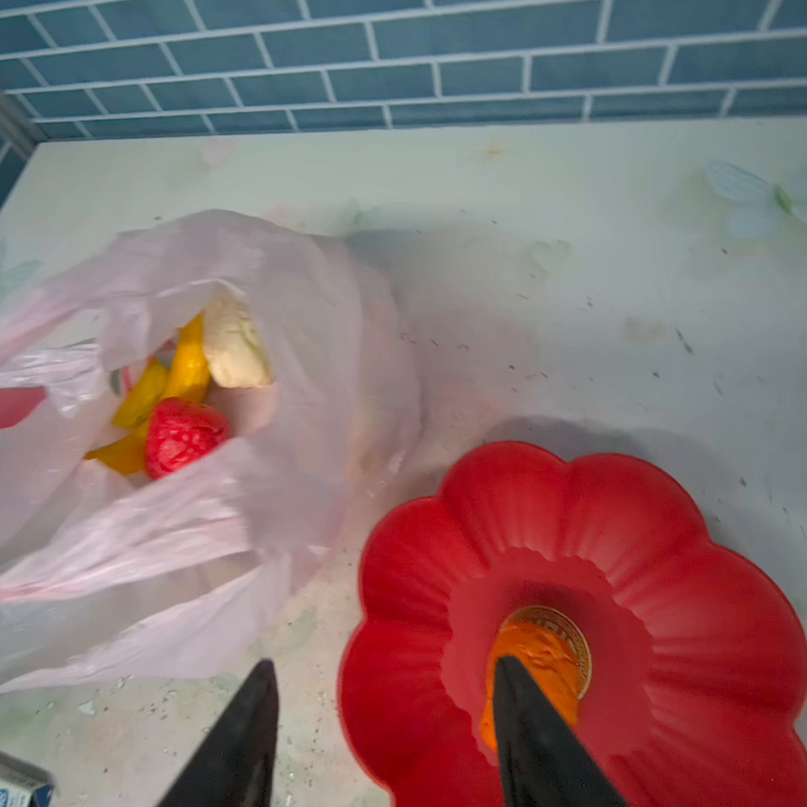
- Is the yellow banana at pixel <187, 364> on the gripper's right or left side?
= left
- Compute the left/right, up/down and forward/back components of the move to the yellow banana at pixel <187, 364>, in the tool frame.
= left: 165 mm, down: 54 mm and forward: 312 mm
